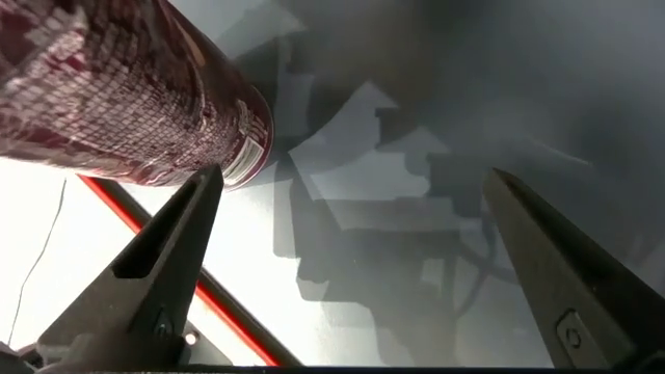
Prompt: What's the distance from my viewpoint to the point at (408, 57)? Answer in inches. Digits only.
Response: 8.0

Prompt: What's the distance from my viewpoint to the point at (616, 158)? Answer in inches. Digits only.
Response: 7.6

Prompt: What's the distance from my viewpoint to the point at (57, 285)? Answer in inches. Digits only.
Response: 7.8

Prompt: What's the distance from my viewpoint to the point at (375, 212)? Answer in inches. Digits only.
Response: 7.6

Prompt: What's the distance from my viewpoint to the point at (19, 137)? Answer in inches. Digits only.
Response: 2.8

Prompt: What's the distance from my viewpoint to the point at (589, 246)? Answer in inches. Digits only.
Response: 3.3

